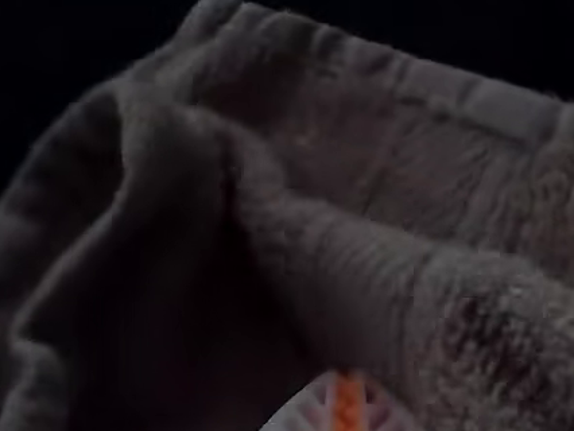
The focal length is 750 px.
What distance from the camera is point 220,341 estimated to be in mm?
161

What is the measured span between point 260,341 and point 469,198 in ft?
0.175

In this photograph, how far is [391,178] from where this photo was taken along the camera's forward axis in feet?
0.511

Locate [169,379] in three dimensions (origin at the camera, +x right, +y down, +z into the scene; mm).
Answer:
(-27, 36, 161)

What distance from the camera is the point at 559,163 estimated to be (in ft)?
0.458

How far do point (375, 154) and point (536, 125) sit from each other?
0.116 ft

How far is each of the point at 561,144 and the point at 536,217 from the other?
1.6cm

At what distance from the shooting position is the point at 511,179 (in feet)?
0.472

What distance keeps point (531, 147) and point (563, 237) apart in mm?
20

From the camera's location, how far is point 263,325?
0.159m

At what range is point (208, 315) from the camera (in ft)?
0.531

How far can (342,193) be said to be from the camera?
159 millimetres

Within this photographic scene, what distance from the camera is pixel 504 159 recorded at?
146mm

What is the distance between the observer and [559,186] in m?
0.138

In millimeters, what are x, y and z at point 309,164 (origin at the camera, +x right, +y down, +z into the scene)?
(5, -11, 162)

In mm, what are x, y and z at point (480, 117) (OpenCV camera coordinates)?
(40, -21, 150)
